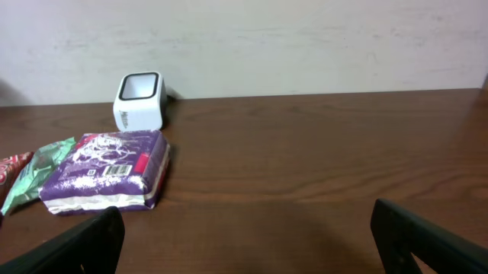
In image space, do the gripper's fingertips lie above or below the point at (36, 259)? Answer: The gripper's fingertips appear above the point at (36, 259) in the picture.
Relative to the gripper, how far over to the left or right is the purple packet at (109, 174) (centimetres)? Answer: Around 16.0 centimetres to the left.
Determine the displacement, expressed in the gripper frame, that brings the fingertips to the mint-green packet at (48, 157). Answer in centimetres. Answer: It's 28.5 centimetres to the left, 10.6 centimetres down and 24.0 centimetres forward in the gripper's frame.
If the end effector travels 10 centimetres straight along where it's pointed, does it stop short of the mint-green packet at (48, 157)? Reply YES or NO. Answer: YES.
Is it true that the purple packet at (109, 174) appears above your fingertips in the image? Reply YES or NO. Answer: YES.
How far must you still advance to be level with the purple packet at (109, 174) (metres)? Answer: 0.176 metres.
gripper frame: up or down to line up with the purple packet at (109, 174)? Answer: In the gripper frame, pointing straight at the purple packet at (109, 174) requires the gripper to move down.
